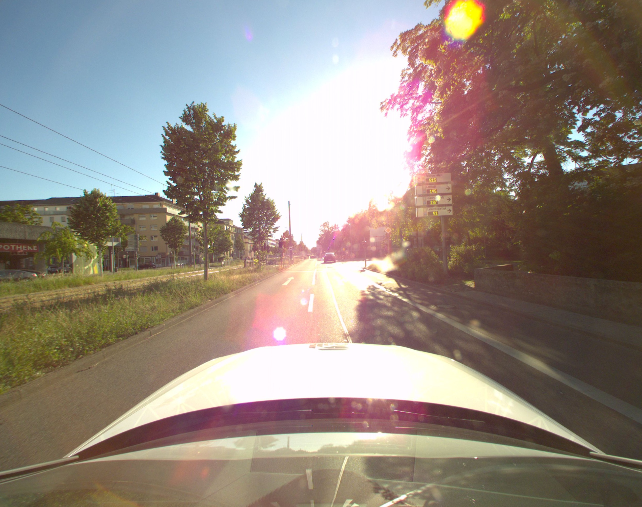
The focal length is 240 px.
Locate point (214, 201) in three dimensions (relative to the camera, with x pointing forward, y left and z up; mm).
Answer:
(9556, 4417, 1985)

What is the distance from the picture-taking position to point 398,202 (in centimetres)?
2529

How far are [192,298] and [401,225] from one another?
18.8 meters

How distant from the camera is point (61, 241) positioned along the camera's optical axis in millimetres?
28266

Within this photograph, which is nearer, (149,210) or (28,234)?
(28,234)

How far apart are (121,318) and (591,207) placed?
11471 millimetres

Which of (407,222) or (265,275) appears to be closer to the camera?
(265,275)

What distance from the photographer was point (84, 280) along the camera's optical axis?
1551cm

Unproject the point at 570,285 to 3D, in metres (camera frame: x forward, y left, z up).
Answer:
(5.42, -5.54, -0.74)

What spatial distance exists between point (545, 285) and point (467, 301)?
194 centimetres

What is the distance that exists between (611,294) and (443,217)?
11.0 m

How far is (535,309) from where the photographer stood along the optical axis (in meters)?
5.77

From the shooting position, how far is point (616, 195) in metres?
6.49

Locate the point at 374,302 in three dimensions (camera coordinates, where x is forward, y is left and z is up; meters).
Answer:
(7.56, -1.55, -1.55)

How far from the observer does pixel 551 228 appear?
679 centimetres

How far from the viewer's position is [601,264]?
5607 millimetres

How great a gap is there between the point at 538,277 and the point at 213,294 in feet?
31.4

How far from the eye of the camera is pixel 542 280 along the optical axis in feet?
20.0

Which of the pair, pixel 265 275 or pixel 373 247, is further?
pixel 373 247

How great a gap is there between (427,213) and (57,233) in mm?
46645

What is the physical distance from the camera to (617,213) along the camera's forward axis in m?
5.53

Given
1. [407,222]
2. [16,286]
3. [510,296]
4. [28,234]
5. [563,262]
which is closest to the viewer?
[563,262]

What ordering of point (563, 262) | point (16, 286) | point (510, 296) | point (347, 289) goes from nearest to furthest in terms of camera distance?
1. point (563, 262)
2. point (510, 296)
3. point (347, 289)
4. point (16, 286)
